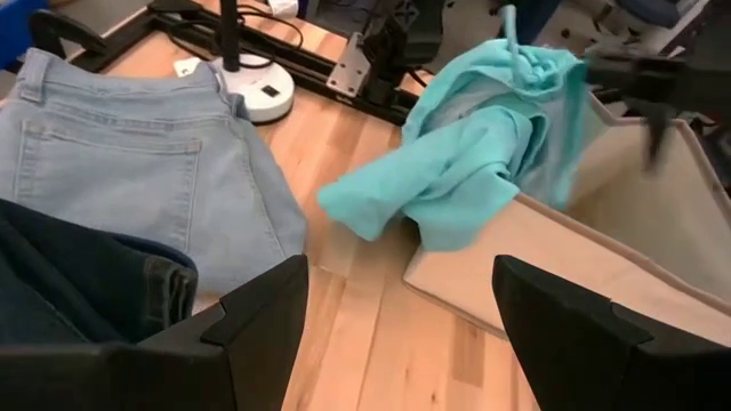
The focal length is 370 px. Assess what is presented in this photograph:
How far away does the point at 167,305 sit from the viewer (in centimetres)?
21.9

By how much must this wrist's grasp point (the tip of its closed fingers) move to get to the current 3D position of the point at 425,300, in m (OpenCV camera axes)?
(0.058, 0.092, 0.338)

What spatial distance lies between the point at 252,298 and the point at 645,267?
0.348 meters

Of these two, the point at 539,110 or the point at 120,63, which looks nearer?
the point at 539,110

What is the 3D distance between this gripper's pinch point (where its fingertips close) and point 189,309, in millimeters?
189

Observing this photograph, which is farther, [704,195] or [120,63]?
[120,63]

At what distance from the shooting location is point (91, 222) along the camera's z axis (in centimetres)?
33.5

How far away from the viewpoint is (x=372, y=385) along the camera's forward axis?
0.376 m

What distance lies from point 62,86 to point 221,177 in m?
0.182

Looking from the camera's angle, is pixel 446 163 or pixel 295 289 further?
pixel 446 163

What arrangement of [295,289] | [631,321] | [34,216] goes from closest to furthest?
[631,321], [295,289], [34,216]

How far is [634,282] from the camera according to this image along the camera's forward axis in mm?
319

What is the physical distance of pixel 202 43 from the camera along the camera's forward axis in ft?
1.890

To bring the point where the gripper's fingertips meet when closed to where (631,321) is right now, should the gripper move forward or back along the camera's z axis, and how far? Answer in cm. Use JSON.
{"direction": "back", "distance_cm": 4.5}

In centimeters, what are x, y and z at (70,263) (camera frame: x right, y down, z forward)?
(-17.9, 3.3, 21.9)

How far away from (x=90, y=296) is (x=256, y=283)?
0.188 metres

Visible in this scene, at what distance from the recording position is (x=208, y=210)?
1.277ft

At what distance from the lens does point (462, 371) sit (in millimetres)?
409

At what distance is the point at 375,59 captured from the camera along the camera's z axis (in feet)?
1.881

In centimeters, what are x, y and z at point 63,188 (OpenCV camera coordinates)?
(-28.1, -1.8, 33.6)

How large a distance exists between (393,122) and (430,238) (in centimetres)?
31.4

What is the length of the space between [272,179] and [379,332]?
21.6 centimetres

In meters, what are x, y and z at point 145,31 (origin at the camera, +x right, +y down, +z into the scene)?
(-0.343, -0.272, 0.561)

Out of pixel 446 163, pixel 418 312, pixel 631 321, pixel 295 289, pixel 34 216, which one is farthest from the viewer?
pixel 418 312

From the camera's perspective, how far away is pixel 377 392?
1.226 ft

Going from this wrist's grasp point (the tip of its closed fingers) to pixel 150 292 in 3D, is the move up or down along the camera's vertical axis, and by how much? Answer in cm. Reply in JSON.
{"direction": "down", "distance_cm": 3.1}

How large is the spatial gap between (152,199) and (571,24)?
4.104 meters
